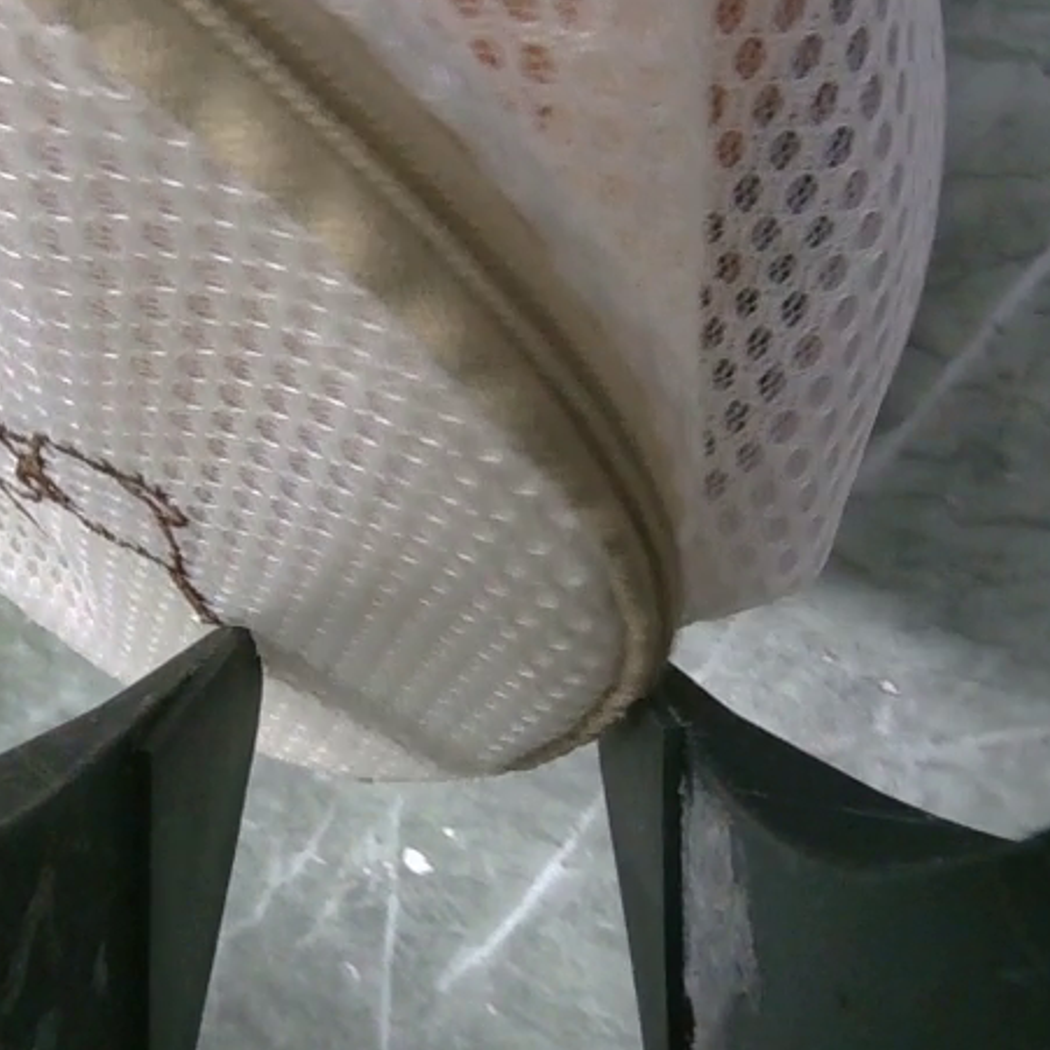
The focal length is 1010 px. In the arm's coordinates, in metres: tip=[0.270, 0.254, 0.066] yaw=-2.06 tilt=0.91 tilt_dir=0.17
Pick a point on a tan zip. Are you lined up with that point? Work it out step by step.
Tan zip: pixel (438, 313)
Going straight down, the gripper lands at: (426, 655)
Offset right in the image: about 0.046 m
Offset up in the image: about 0.049 m
Image right, in the arm's axes = (cos(yaw), sin(yaw)) = (cos(-2.06), sin(-2.06)) = (-0.470, -0.883)
Image up, in the arm's axes = (-sin(yaw), cos(yaw)) = (0.883, -0.470)
Move = offset right * image right + offset up * image up = 0.046 * (-0.470, -0.883) + 0.049 * (0.883, -0.470) = (0.022, -0.064) m
New position = tip + move = (0.270, 0.254) + (0.022, -0.064) = (0.292, 0.190) m
Distance to move = sqrt(0.022^2 + (-0.064)^2) = 0.068 m
Lined up (within 0.02 m)? 0.068 >= 0.02, so no
